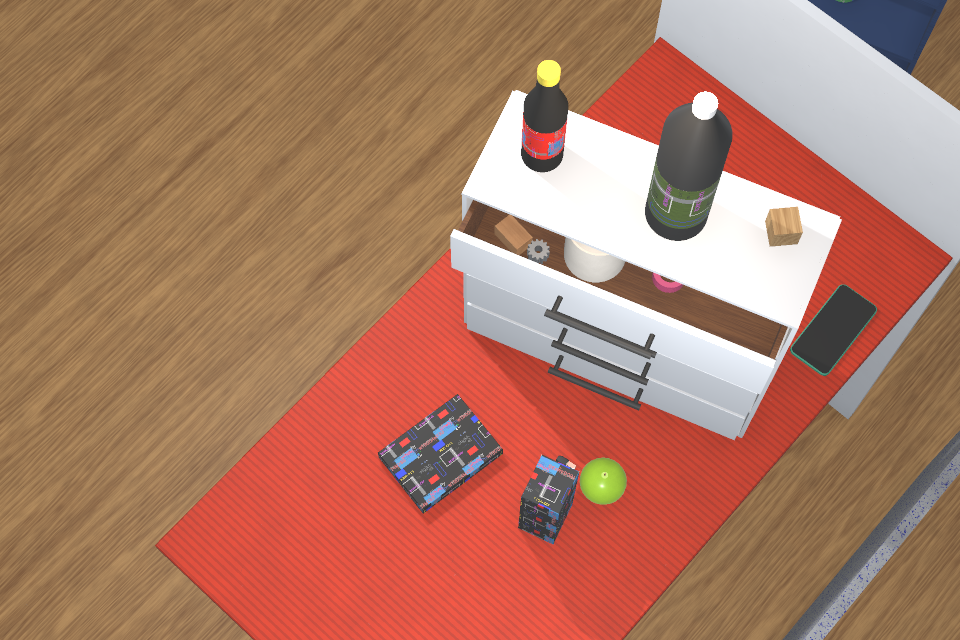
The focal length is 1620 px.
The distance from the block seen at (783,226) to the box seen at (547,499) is 0.55 m.
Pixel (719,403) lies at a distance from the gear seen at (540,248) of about 0.41 m.
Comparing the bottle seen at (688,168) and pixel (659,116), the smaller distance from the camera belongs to the bottle seen at (688,168).
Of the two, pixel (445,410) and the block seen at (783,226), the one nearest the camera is the block seen at (783,226).
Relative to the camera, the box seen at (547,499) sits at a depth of 2.41 m.
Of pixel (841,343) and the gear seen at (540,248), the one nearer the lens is the gear seen at (540,248).
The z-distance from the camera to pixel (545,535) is 2.56 m.
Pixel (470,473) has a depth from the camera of 2.60 m.
